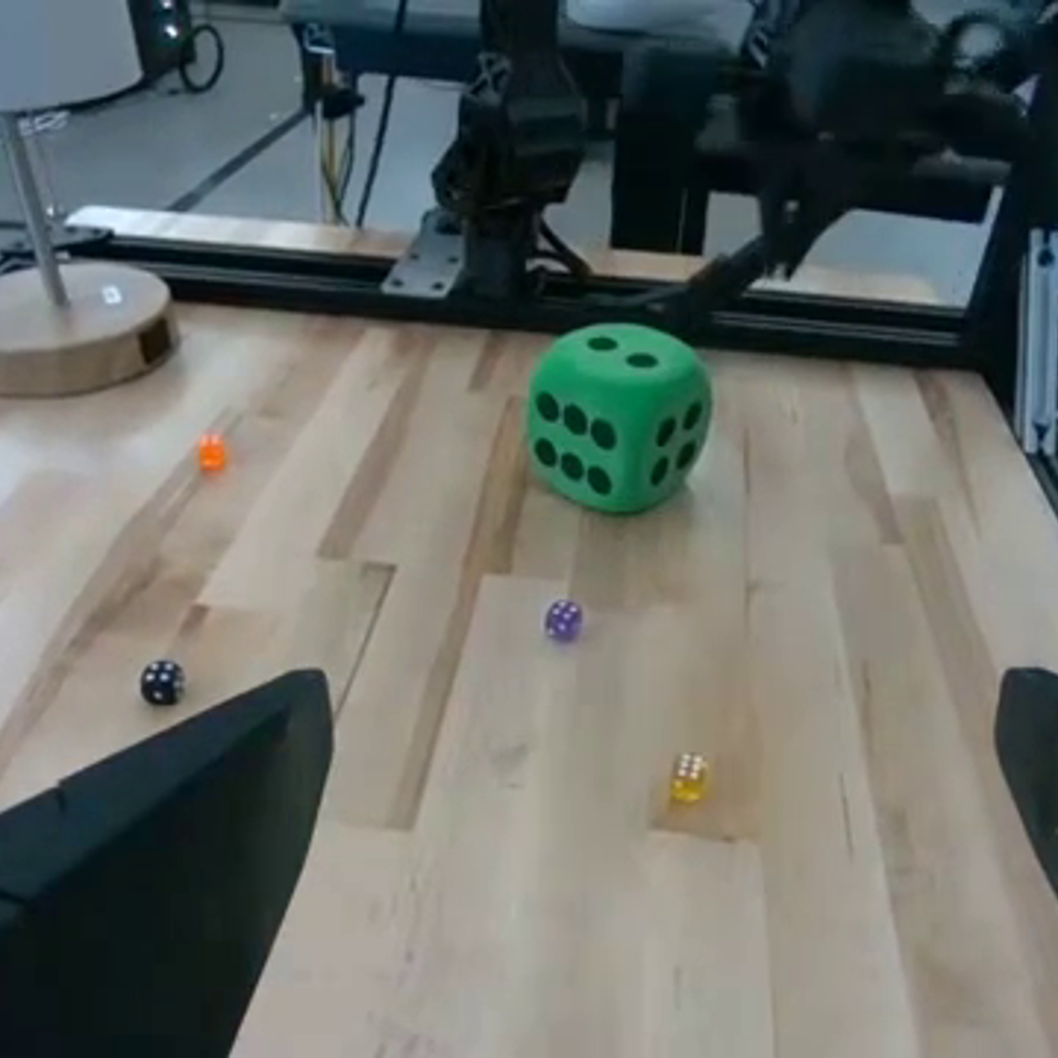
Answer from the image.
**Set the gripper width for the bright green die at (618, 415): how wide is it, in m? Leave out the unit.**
0.099

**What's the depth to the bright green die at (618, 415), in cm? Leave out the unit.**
48.4

